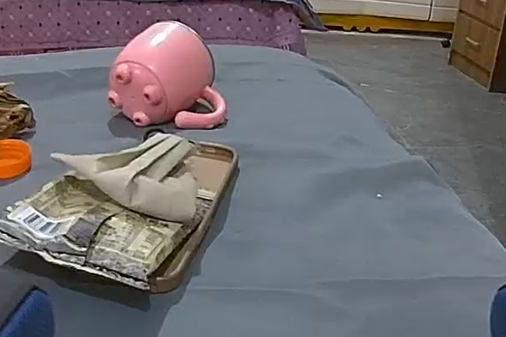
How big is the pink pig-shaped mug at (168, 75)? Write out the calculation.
Physical size ≈ 8.6 cm
Edges: (166, 121), (172, 21)
Apparent size = √((172 − 166)² + (121 − 21)²) = 100 px
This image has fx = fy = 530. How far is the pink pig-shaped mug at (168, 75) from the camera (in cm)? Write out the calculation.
Depth = focal length × physical size ÷ apparent size = 530 × 8.6 ÷ 100 = 45.6 cm
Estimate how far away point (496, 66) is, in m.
2.106
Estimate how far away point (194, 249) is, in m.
0.286
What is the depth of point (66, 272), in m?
0.262
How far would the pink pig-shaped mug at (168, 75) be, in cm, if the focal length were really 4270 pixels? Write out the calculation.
Depth = focal length × physical size ÷ apparent size = 4270 × 8.6 ÷ 100 = 367.2 cm
